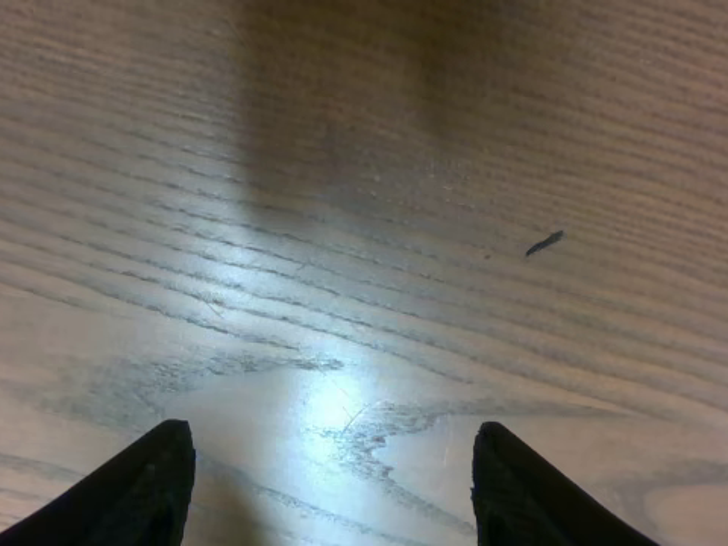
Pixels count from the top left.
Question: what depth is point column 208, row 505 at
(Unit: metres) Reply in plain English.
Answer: In this image, the depth of point column 208, row 505 is roughly 0.192 m.

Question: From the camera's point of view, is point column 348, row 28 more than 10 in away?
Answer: No.

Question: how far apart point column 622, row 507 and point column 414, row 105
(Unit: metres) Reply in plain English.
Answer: A straight line from point column 622, row 507 to point column 414, row 105 would be 0.182 m long.

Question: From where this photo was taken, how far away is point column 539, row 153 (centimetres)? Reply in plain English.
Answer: The depth of point column 539, row 153 is 15.4 cm.

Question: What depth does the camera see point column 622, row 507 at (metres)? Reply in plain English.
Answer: Point column 622, row 507 lies at roughly 0.208 m from the camera.

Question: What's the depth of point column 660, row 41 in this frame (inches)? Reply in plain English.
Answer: The estimated depth of point column 660, row 41 from the camera is 5.7 in.

